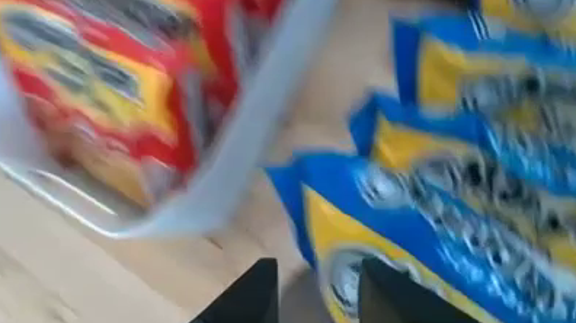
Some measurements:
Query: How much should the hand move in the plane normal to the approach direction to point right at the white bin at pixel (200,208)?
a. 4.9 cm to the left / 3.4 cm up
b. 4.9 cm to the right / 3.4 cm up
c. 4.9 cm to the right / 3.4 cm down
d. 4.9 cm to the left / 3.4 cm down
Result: d
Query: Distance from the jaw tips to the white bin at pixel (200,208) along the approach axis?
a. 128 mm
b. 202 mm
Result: a
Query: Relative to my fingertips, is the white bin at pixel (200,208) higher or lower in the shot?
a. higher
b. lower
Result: a
